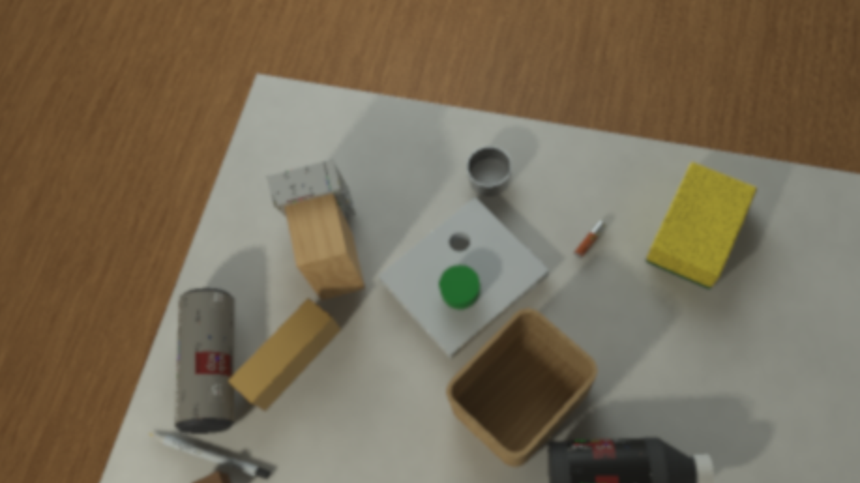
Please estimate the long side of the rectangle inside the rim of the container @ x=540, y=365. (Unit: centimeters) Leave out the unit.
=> 10.8
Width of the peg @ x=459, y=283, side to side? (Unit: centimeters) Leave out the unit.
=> 4.1
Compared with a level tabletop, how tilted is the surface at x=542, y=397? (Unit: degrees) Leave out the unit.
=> 0
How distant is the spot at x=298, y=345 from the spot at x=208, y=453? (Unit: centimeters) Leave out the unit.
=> 13.4
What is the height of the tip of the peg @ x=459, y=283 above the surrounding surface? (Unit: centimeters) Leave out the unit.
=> 2.0
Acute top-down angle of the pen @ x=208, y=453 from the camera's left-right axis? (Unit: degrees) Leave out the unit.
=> 20
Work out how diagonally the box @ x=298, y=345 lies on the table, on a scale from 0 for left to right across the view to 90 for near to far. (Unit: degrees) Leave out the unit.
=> 48
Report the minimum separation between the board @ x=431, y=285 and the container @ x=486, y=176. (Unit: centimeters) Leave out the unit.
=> 1.1
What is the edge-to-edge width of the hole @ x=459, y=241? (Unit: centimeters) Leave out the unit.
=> 2.2
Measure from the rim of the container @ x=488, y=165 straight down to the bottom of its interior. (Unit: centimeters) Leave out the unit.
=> 2.2
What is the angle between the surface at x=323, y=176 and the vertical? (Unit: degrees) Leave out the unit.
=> 77
